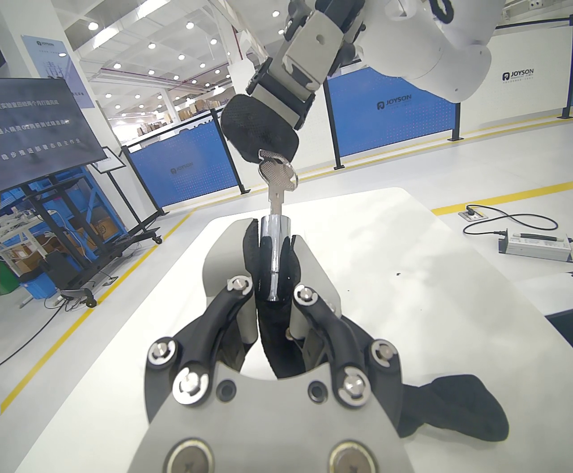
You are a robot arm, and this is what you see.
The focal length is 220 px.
what is distance of the key at (x=279, y=176) to the camera
About 14.4 centimetres.
Measure the lock at (x=273, y=233) to the key at (x=279, y=176), straight line.
About 4.4 centimetres.
Between the surface at (x=328, y=238) and the lock at (x=273, y=233), which is further from where the shot was taken?
The surface at (x=328, y=238).
